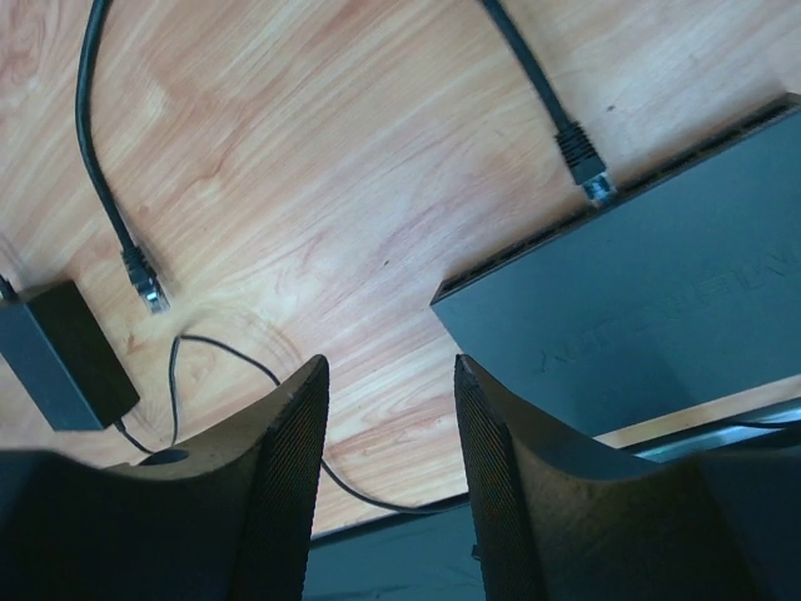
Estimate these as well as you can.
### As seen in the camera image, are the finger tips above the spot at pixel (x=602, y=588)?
Yes

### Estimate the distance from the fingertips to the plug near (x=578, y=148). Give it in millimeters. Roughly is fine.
About 114 mm

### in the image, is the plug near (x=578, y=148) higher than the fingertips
Yes

